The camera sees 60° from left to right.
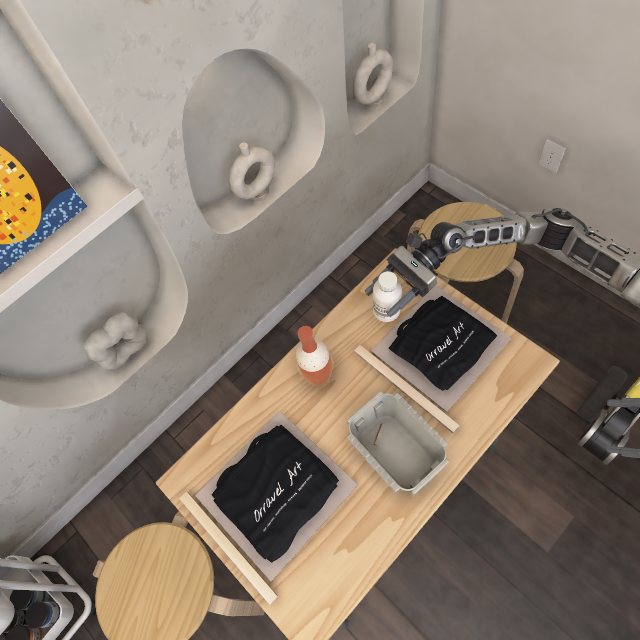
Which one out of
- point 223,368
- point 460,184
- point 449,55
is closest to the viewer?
point 449,55

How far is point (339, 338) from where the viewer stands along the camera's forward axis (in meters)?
1.36

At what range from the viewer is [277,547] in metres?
1.14

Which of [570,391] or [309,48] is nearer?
[309,48]

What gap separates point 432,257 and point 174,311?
94.5cm

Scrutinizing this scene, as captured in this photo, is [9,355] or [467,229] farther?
[9,355]

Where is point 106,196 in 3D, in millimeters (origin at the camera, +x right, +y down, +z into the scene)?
(-518, -300, 1332)

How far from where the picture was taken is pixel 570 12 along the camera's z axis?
4.973 feet

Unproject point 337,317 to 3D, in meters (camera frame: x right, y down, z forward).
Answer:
(0.044, -0.006, 1.393)

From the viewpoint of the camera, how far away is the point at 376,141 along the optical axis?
79.46 inches

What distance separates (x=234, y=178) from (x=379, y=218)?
0.89 metres

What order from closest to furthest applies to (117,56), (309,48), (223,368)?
(117,56)
(309,48)
(223,368)

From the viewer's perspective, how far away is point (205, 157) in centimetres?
163.7

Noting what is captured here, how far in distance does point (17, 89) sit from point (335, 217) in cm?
121.0

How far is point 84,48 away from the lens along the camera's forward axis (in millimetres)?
1045

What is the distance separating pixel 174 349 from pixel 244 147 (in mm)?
709

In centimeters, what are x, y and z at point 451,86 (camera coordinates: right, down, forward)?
(48.6, -86.3, 202.9)

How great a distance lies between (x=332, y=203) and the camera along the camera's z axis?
2.05 m

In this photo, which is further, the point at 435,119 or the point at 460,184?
the point at 460,184

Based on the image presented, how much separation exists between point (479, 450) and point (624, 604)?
3.133 ft

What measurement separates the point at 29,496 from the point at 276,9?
1609 millimetres

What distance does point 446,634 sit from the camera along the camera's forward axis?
169.9cm

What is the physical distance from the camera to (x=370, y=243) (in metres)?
2.40
